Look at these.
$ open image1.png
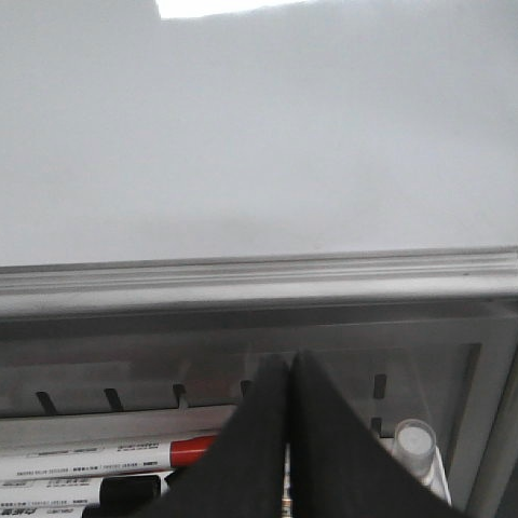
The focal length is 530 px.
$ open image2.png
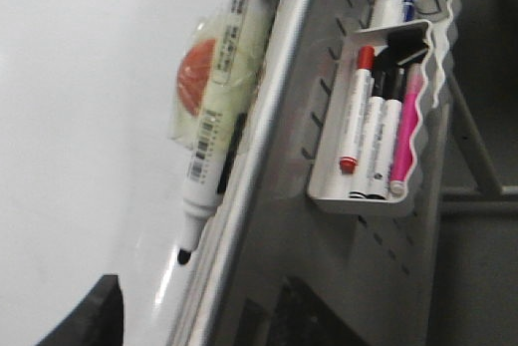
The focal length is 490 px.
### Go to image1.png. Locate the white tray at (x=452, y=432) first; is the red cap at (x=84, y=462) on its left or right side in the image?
left

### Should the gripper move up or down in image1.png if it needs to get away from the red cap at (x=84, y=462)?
up

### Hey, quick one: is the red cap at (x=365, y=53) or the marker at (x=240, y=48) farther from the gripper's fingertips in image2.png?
the red cap

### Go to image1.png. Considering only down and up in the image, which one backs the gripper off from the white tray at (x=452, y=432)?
up

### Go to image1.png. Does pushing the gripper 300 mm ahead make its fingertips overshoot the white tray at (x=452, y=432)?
yes

